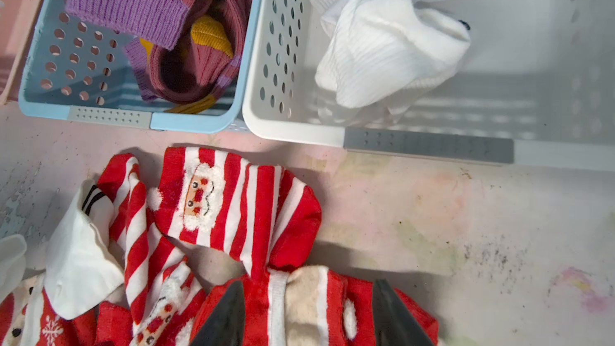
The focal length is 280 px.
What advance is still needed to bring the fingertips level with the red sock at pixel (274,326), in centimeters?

5.8 cm

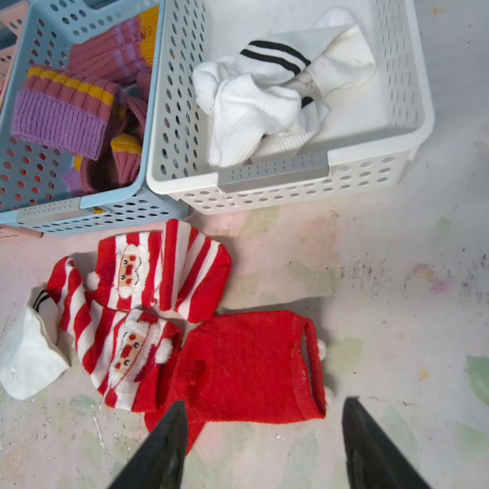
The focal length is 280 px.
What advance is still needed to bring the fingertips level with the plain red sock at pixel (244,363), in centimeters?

11.3 cm

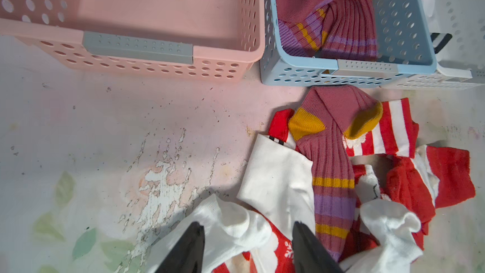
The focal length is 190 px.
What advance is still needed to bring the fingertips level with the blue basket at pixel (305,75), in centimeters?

17.0 cm

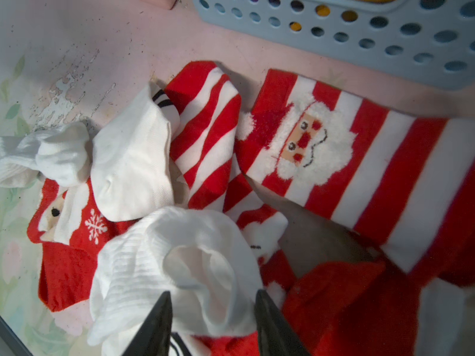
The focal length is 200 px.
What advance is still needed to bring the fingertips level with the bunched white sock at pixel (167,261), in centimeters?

0.9 cm

